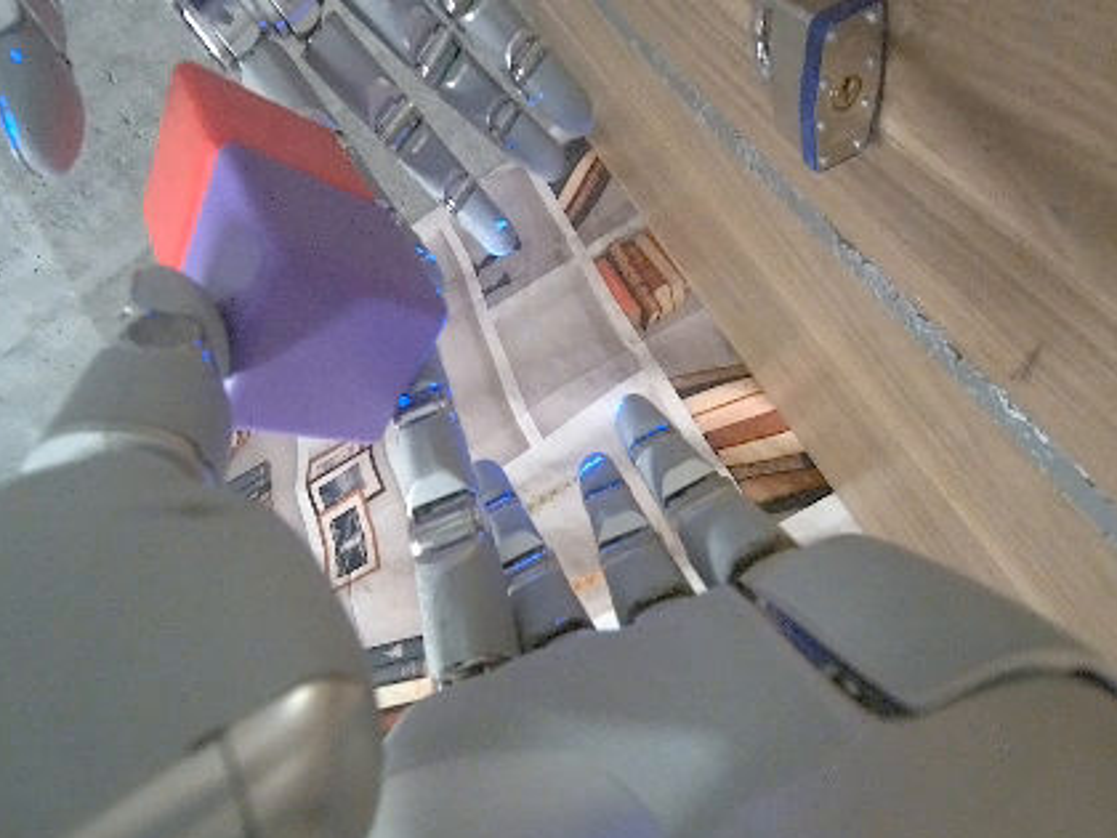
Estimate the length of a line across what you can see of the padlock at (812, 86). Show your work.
True span ≈ 4.4 cm
Endpoints: (767, 86), (881, 86)
Span in the image = 881 − 767 = 114 px
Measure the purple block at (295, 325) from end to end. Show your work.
True span ≈ 5.3 cm
Endpoints: (253, 427), (350, 194)
Span in the image = √((350 − 253)² + (427 − 194)²) = 252 px
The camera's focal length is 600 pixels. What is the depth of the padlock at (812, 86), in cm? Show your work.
Depth = focal length × true span ÷ span in the image = 600 × 4.4 ÷ 114 = 23.2 cm
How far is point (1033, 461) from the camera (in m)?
0.247
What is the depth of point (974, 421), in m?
0.272
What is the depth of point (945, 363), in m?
0.273
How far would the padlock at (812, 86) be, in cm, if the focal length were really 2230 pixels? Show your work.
Depth = focal length × true span ÷ span in the image = 2230 × 4.4 ÷ 114 = 86.1 cm
